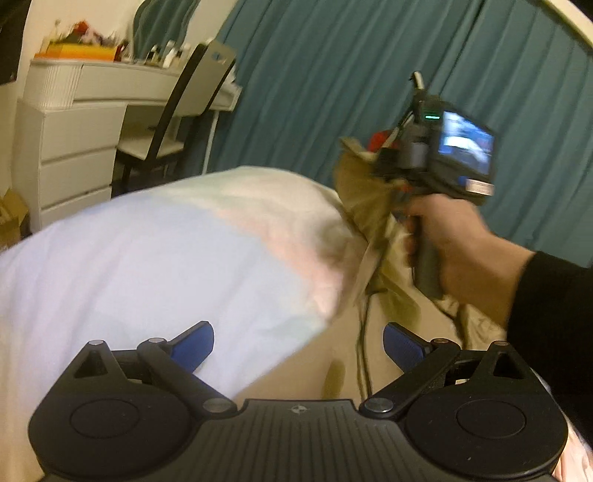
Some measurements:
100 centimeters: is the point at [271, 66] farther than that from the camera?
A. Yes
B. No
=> A. Yes
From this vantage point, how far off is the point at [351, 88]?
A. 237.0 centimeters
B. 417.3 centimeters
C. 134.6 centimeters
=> C. 134.6 centimeters
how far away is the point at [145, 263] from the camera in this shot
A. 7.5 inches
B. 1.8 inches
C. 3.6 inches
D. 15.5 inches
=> A. 7.5 inches
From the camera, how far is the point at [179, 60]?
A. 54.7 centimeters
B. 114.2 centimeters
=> B. 114.2 centimeters
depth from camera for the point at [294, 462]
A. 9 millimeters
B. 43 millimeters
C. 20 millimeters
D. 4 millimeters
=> B. 43 millimeters
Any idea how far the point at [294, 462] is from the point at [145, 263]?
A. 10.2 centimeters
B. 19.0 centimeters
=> B. 19.0 centimeters
